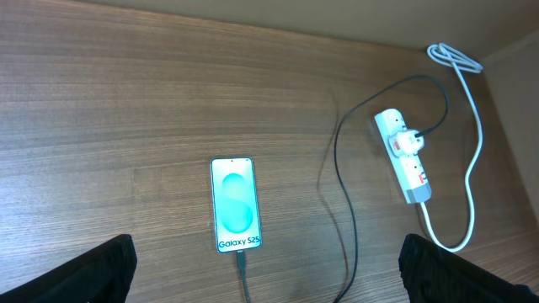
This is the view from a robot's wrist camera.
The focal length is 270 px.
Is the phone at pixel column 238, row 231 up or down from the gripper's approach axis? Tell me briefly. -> Move down.
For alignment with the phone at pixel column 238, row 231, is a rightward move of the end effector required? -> no
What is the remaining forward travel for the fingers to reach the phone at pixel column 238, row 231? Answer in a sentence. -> Ignoring sideways offset, the phone at pixel column 238, row 231 is ahead of the fingertips along the tool axis by 0.257 meters.
